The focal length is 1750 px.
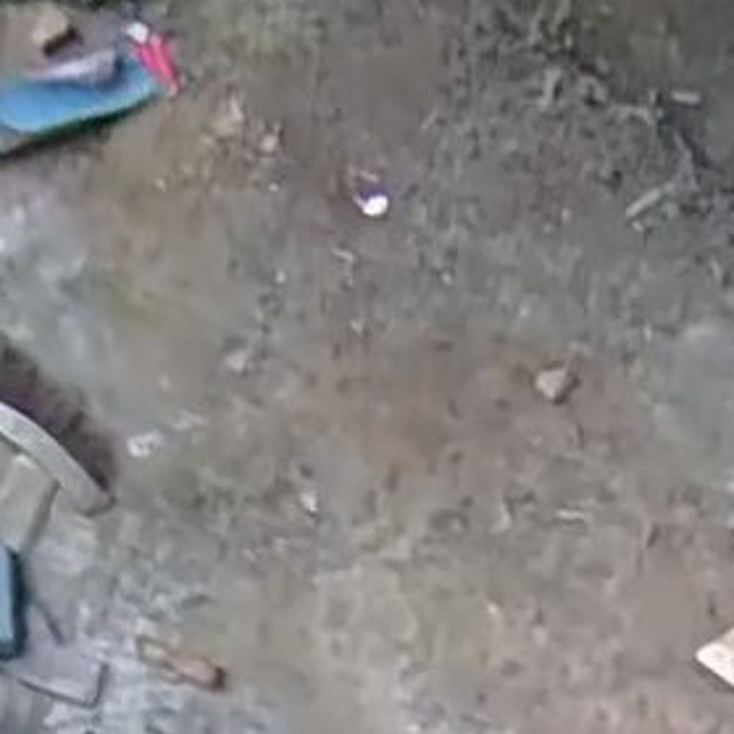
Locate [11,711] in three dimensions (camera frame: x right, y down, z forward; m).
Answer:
(-0.165, 0.160, 0.795)

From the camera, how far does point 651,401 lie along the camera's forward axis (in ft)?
2.72

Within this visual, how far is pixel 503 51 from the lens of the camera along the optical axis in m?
0.89

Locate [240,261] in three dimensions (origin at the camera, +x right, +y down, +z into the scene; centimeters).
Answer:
(-6.4, -5.3, 89.3)

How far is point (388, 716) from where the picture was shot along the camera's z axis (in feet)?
2.57

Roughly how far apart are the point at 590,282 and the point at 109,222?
0.25 m

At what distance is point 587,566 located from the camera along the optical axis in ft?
2.66

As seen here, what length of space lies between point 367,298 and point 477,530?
0.13 m

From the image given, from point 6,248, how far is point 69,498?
15.0 cm

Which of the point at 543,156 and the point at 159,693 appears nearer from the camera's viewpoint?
the point at 159,693

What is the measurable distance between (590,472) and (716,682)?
117mm

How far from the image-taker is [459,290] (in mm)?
871

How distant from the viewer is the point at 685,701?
0.76 m

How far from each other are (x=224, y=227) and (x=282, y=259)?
0.04 meters

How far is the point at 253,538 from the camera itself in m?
0.83

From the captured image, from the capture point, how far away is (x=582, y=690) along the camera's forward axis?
2.555 ft

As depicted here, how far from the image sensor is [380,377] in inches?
33.56

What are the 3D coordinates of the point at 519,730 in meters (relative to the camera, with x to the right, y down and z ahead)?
(0.068, 0.161, 0.771)

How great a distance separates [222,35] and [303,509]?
0.28 metres
